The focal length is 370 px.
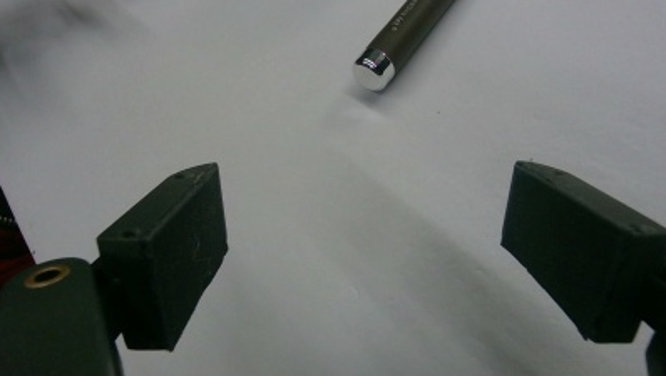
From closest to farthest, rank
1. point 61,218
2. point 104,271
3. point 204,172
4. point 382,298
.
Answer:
point 104,271 < point 204,172 < point 382,298 < point 61,218

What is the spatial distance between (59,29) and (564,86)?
38.2 centimetres

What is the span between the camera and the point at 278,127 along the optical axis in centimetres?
19.0

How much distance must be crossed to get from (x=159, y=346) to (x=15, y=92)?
1.036 ft

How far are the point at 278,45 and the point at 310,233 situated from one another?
127 mm

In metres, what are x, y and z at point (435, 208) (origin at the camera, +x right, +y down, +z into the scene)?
(0.041, 0.008, 0.145)

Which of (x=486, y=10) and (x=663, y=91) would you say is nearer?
(x=663, y=91)

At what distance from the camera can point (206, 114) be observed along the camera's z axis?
211mm

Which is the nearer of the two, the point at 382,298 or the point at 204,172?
the point at 204,172

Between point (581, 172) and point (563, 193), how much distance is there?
71 mm

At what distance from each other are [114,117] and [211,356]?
0.172 metres

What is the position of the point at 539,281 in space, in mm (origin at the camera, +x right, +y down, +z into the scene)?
(51, 23, 87)

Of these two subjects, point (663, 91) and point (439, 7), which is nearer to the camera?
point (663, 91)

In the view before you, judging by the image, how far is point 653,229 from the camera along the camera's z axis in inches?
2.54

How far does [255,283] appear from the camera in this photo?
0.152 meters

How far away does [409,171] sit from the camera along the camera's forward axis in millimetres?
156

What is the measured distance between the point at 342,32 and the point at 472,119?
0.097m

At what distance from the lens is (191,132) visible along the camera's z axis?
0.680ft

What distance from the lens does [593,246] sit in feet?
0.232

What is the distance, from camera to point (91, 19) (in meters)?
0.308

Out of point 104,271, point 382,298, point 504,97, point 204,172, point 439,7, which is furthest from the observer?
point 439,7

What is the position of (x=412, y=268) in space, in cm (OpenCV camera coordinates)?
(3.0, 3.0, 13.6)

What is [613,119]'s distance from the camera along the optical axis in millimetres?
142
